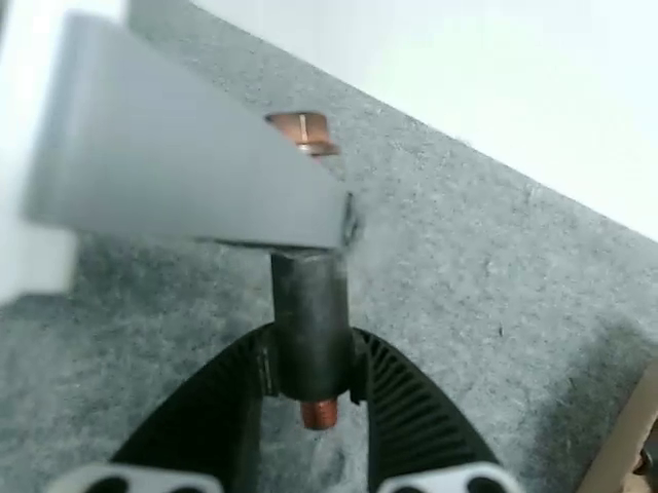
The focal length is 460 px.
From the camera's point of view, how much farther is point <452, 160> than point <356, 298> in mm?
171 mm

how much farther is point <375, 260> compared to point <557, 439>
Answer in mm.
77 mm

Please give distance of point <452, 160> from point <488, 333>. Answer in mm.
218 mm

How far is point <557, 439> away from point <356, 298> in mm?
127 mm

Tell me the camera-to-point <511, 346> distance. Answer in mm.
274 mm

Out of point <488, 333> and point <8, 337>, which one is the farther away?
point <488, 333>

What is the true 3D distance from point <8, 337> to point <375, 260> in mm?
203 mm

